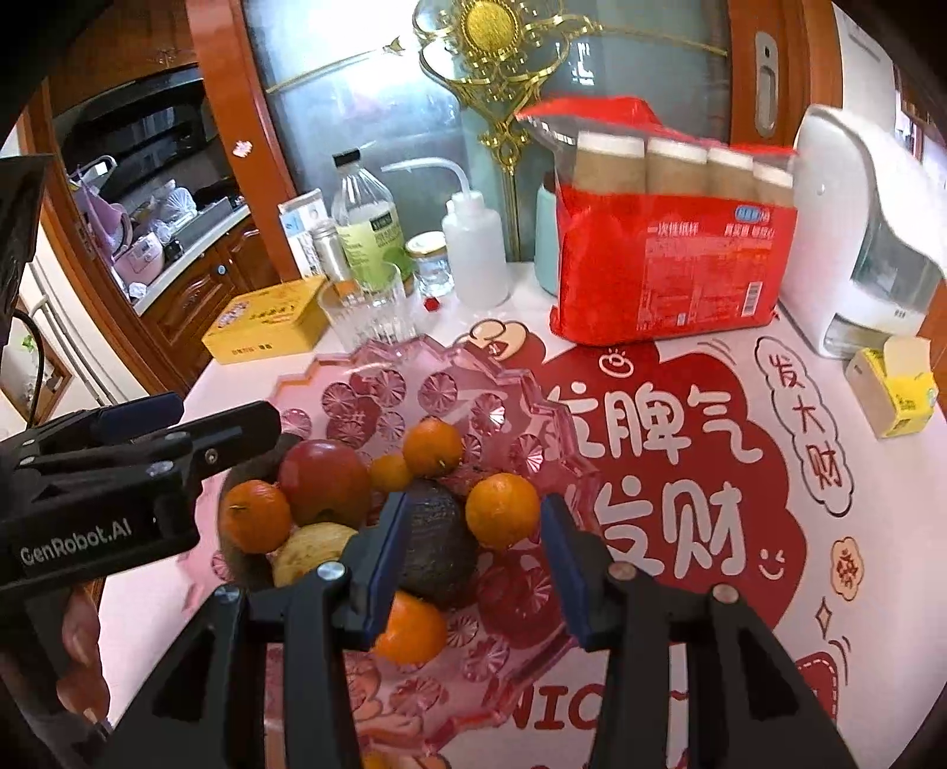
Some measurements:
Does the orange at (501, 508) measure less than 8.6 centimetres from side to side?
Yes
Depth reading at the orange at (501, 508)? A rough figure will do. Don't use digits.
Eighteen centimetres
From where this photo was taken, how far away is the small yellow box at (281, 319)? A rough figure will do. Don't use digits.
Thirty-seven centimetres
